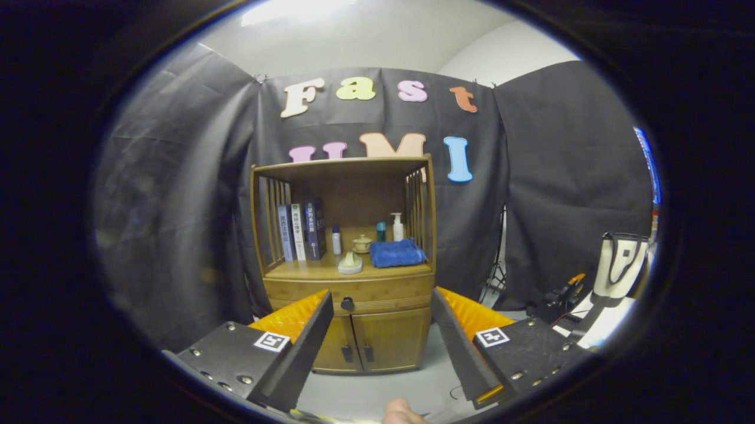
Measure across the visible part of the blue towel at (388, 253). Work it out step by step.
Actual size ≈ 18.3 cm
Endpoints: (370, 255), (421, 250)
Size in the image = √((421 − 370)² + (255 − 250)²) = 51 px
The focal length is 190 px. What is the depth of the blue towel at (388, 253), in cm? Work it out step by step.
Distance = focal length × actual size / size in the image = 190 × 18.3 / 51 = 68.2 cm
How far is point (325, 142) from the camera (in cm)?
97.8
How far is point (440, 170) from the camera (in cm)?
105.3
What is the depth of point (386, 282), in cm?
58.4
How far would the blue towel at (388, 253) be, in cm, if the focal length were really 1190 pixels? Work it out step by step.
Distance = focal length × actual size / size in the image = 1190 × 18.3 / 51 = 427.0 cm
